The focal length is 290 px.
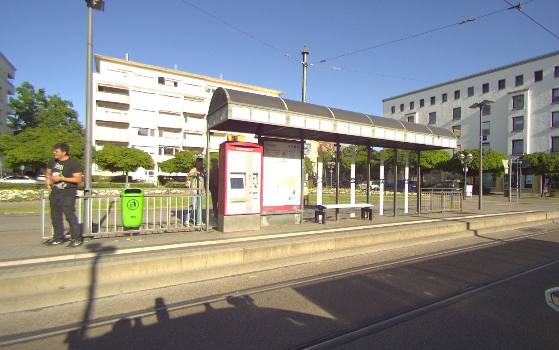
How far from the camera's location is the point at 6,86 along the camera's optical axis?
148 ft

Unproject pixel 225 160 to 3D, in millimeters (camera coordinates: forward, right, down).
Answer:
(6236, -1219, -352)

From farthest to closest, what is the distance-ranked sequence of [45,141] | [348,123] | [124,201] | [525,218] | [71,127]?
1. [71,127]
2. [45,141]
3. [525,218]
4. [348,123]
5. [124,201]

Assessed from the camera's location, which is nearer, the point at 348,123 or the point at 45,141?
the point at 348,123

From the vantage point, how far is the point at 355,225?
7.06m

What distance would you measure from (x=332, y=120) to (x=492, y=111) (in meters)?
48.5

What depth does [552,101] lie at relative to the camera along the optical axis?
37.5 m

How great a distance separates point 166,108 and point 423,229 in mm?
47489

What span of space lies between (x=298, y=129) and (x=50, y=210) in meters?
5.53

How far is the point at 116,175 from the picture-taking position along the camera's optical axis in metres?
40.7

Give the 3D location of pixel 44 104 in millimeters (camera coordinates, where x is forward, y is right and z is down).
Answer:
(62346, -51664, -15056)

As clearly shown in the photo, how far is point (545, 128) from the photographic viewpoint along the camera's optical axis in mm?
38077

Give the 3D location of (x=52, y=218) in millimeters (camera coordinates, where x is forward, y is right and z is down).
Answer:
(4902, -3917, 683)

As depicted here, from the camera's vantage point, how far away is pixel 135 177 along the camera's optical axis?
37.6 meters

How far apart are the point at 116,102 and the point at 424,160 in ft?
151

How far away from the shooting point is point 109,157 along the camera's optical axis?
28655 mm

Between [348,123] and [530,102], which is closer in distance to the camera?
[348,123]

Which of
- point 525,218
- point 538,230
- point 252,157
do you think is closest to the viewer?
point 252,157

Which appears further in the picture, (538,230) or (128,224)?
(538,230)

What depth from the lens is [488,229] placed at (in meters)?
8.51

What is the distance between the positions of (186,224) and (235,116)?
327 centimetres

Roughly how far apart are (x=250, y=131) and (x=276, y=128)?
0.76 metres

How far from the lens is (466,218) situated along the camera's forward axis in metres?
8.58
